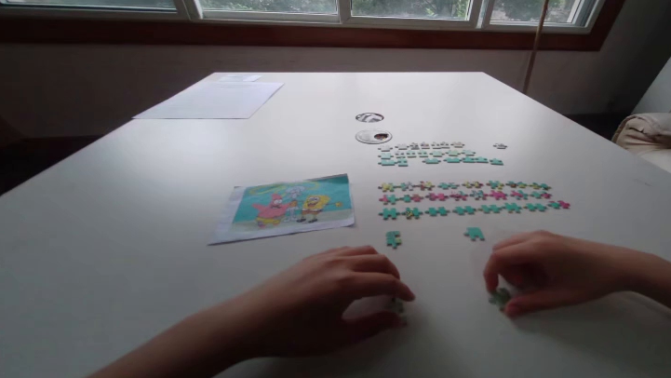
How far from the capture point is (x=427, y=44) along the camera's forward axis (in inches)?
49.82

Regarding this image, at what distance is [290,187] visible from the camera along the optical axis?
423 millimetres

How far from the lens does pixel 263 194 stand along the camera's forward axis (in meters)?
0.42

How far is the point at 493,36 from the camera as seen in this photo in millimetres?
1207

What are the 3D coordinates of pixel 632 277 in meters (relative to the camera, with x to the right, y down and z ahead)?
(0.227, 0.093, 0.200)

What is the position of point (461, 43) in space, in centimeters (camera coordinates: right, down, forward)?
(65.1, -102.0, 124.7)

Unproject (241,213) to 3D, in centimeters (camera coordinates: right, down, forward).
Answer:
(-10.3, 3.2, 39.3)

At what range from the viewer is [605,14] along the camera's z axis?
113.5 cm

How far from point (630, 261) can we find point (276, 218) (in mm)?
343

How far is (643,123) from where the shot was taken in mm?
989

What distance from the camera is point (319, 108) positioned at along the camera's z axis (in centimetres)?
76.0

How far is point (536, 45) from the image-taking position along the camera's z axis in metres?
1.25

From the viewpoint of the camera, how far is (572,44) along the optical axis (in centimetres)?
124.8

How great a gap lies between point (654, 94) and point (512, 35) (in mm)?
973
